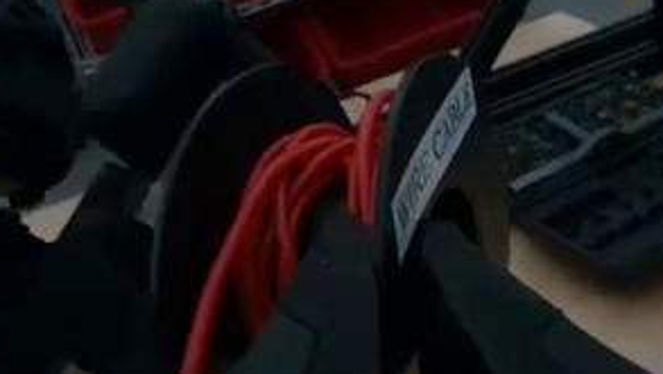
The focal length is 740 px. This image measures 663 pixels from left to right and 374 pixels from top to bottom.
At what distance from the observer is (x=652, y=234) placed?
1.272ft

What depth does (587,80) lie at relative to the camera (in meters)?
0.563

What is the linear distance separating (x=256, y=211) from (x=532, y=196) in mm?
356

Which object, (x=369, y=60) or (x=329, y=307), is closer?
(x=329, y=307)

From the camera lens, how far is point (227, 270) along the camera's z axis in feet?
0.374

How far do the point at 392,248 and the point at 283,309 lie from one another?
2.1 cm

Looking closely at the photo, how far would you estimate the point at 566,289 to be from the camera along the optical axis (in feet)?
1.307

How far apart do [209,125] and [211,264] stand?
0.075 ft

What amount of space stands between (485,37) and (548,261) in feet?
0.604

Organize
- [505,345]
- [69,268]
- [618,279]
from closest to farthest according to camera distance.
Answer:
[505,345]
[69,268]
[618,279]

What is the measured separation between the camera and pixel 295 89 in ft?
0.458

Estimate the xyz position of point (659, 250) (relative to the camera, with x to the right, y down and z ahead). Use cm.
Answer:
(16.9, 3.2, 37.8)

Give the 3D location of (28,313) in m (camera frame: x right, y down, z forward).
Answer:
(-0.069, 0.029, 0.170)

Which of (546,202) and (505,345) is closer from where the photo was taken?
(505,345)

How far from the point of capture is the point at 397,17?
2080mm

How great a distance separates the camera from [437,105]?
11.6 centimetres

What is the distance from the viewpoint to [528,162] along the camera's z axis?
0.476 metres

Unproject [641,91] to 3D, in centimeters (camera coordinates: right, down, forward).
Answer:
(21.8, -6.7, 50.8)

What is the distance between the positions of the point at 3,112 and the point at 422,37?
72.62 inches

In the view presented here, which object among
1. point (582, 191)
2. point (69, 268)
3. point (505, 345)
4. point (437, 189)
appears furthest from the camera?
point (582, 191)

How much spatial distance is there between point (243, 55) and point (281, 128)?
0.184 ft

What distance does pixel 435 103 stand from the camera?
116 millimetres
